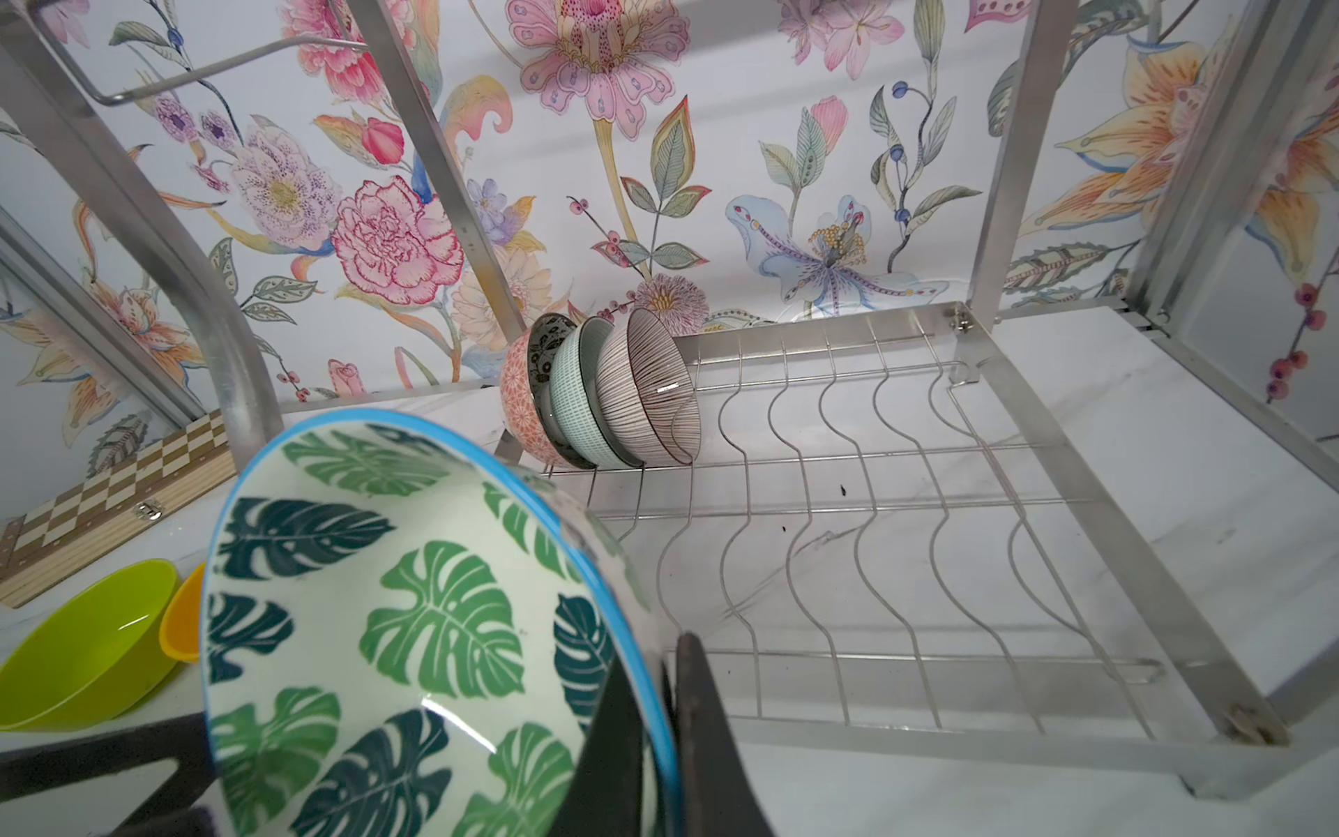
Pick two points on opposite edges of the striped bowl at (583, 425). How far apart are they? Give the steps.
True span ≈ 8.9 cm
Opposite edges: (576, 332), (603, 466)
Apparent span = √((603 − 576)² + (466 − 332)²) = 137 px
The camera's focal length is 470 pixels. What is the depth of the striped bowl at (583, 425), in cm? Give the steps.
Distance from the camera = focal length × true span ÷ apparent span = 470 × 8.9 ÷ 137 = 30.5 cm
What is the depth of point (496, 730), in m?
0.132
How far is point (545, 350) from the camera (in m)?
0.340
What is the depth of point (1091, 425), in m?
0.340
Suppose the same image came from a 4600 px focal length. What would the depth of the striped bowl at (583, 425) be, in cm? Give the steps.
Distance from the camera = focal length × true span ÷ apparent span = 4600 × 8.9 ÷ 137 = 298.8 cm
